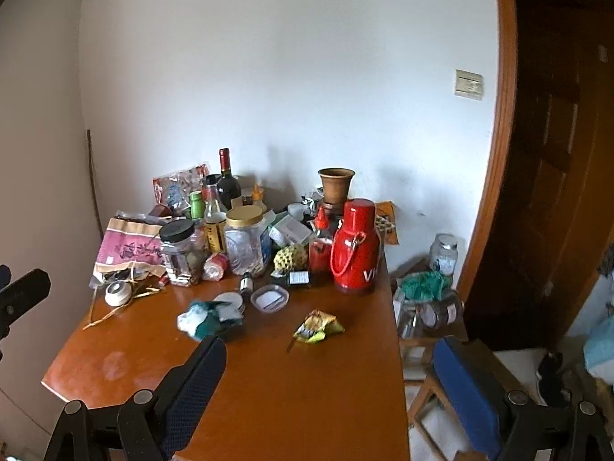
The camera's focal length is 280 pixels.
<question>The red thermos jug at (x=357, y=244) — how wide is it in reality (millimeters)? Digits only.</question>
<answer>96</answer>
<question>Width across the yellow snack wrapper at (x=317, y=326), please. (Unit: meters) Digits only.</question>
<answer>0.084</answer>
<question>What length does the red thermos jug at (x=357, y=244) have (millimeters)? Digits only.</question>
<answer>196</answer>
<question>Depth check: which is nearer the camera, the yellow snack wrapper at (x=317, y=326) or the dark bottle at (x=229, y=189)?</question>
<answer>yellow snack wrapper</answer>
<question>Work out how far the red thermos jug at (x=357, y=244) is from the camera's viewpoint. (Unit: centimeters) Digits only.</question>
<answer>52.6</answer>
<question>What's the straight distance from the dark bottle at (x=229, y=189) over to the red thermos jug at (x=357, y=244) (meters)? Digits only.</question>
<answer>0.373</answer>
